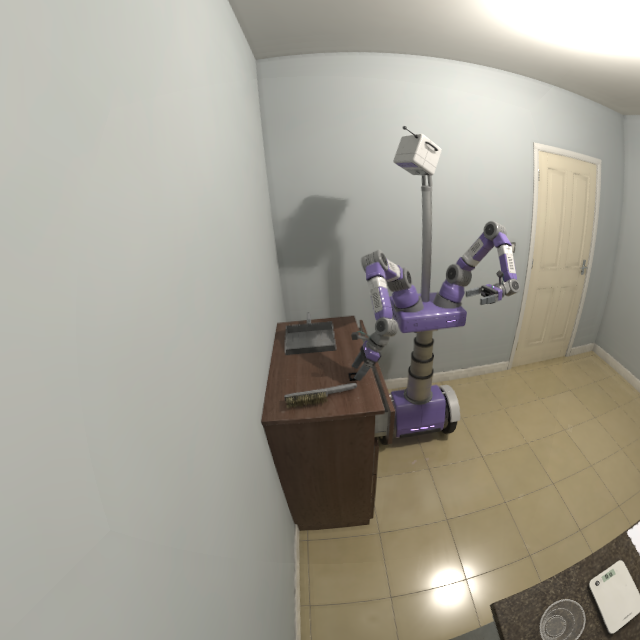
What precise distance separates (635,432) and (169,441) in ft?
10.365

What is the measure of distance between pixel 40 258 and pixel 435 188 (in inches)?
84.95

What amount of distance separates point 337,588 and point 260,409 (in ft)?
3.526

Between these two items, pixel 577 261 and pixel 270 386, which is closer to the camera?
pixel 270 386

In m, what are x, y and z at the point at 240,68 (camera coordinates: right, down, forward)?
(-0.360, -1.139, 1.050)

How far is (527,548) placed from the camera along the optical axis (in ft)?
3.671

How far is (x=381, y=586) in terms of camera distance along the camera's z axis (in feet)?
3.734

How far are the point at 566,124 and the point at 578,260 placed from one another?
1.239 meters

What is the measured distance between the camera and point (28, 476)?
0.149 meters

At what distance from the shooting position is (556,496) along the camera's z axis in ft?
4.415

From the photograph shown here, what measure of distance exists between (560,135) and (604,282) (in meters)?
1.600

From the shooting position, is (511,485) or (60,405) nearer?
(60,405)

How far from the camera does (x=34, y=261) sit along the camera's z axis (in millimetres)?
190

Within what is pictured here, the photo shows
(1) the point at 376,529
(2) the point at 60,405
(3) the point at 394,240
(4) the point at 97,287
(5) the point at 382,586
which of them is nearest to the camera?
(2) the point at 60,405

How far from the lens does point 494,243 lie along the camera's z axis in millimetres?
1298

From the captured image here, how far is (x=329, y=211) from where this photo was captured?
194.6 cm

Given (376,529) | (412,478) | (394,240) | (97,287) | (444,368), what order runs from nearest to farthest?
(97,287) < (376,529) < (412,478) < (394,240) < (444,368)

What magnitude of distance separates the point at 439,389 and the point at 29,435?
2124mm

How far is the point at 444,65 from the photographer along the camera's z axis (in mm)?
1487

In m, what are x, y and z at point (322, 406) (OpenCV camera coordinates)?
(0.009, 0.319, 1.117)

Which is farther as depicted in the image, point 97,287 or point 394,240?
point 394,240

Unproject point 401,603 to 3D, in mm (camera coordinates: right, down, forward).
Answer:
(399, 1387, 1033)

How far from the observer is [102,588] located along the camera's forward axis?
0.571 ft
